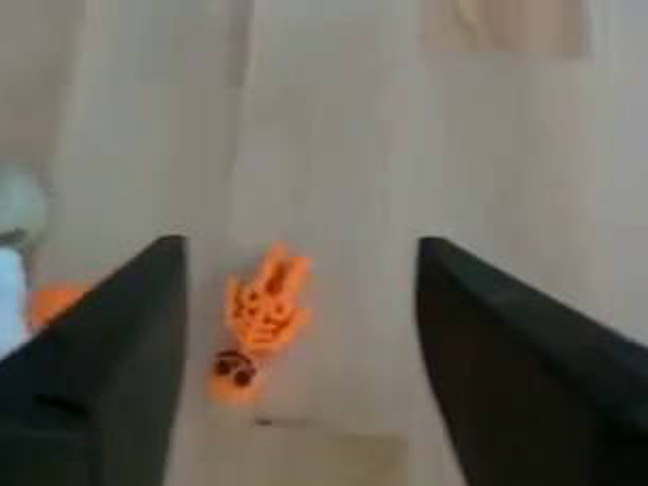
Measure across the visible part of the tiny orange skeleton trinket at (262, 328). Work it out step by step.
Actual size ≈ 3.5 cm
Edges: (249, 400), (278, 244)
Size in pixels = √((278 − 249)² + (400 − 244)²) = 159 px
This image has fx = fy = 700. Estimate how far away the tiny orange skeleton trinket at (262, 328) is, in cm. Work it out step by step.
Depth = focal length × actual size / size in pixels = 700 × 3.5 / 159 = 15.4 cm
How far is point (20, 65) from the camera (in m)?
0.185
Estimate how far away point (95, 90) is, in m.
0.181
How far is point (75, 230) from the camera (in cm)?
16.8
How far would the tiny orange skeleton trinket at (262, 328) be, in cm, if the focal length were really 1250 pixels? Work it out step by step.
Depth = focal length × actual size / size in pixels = 1250 × 3.5 / 159 = 27.5 cm
